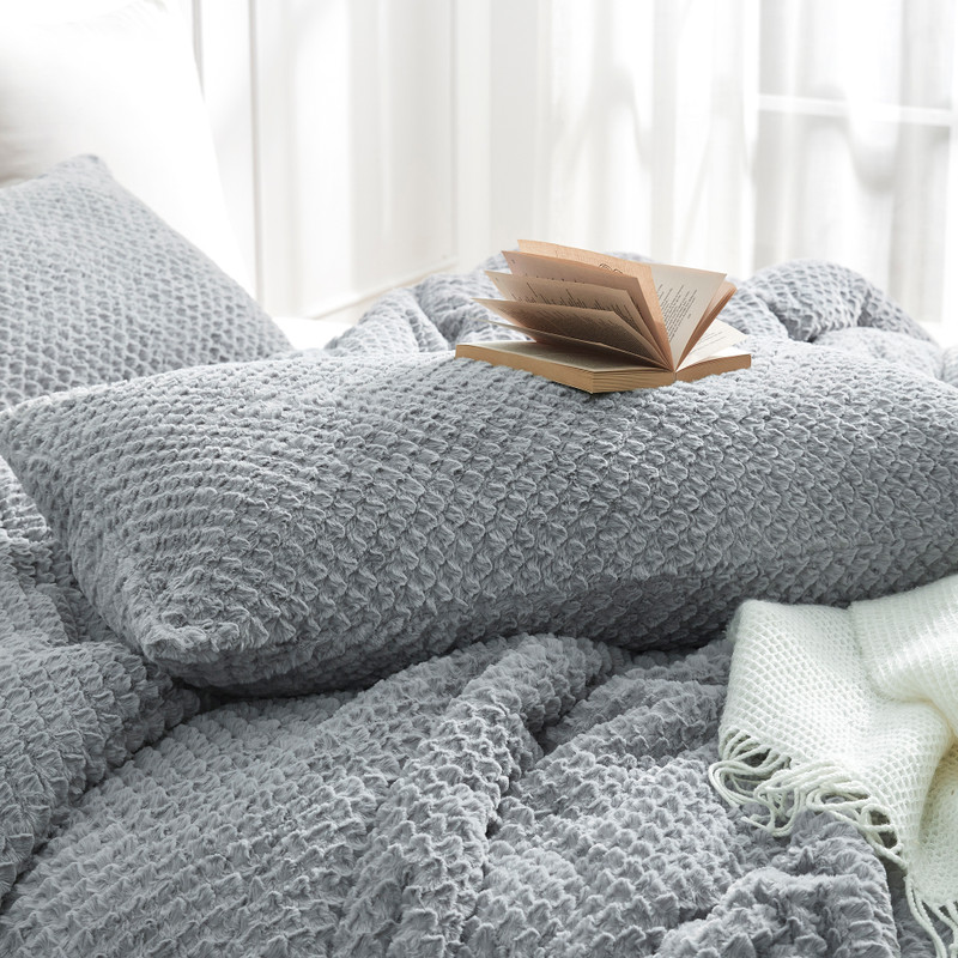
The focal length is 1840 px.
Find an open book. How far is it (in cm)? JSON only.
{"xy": [607, 321], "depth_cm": 124.9}
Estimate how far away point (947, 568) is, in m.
1.223
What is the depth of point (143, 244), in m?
1.512
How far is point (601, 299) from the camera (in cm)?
126.3
